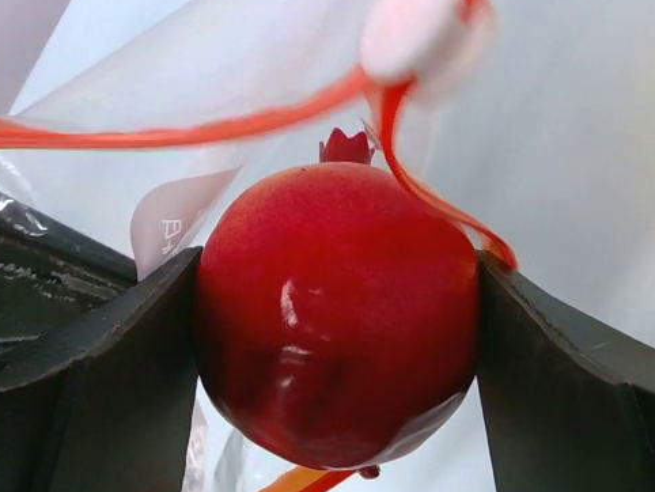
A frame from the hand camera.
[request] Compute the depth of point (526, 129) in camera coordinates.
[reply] About 313 millimetres from the camera.
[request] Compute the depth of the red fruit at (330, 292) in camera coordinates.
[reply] About 110 millimetres from the camera.
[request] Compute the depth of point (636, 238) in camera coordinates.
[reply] About 262 millimetres from the camera.
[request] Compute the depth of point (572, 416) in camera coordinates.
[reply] About 78 millimetres from the camera.
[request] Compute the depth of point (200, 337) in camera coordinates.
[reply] About 123 millimetres from the camera.
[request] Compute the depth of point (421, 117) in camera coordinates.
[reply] About 351 millimetres from the camera.
